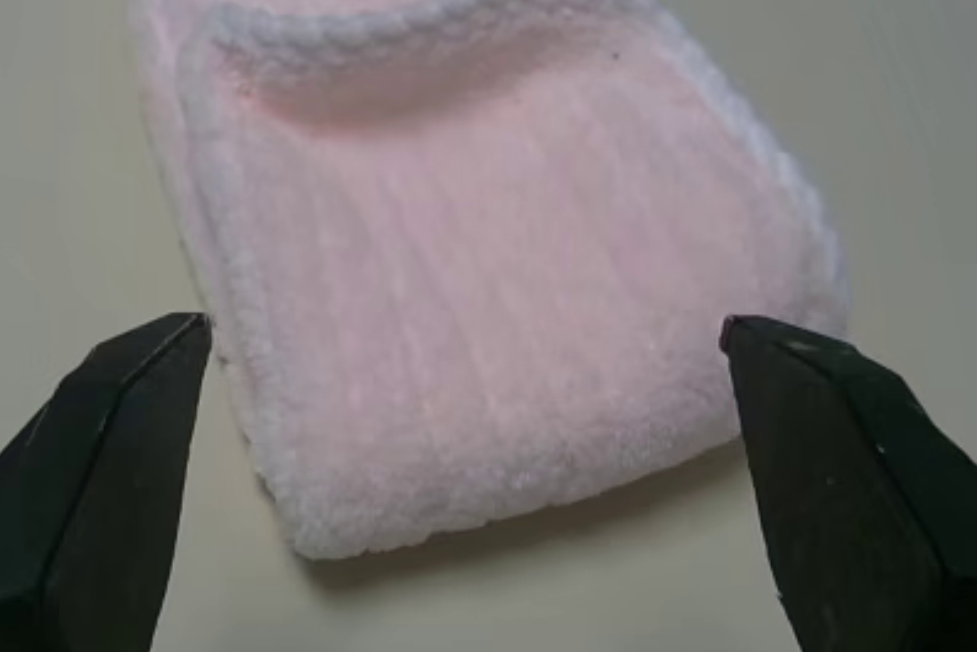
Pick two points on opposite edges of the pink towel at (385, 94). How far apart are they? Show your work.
Actual size ≈ 12.4 cm
Edges: (163, 163), (661, 9)
Size in pixels = √((661 - 163)² + (163 - 9)²) = 521 px
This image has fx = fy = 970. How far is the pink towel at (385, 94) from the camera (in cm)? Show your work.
Depth = focal length × actual size / size in pixels = 970 × 12.4 / 521 = 23.1 cm
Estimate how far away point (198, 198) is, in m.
0.220
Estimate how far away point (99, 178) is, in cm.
23.9
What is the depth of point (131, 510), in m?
0.097
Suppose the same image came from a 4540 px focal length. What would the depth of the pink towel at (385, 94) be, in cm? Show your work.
Depth = focal length × actual size / size in pixels = 4540 × 12.4 / 521 = 108.1 cm
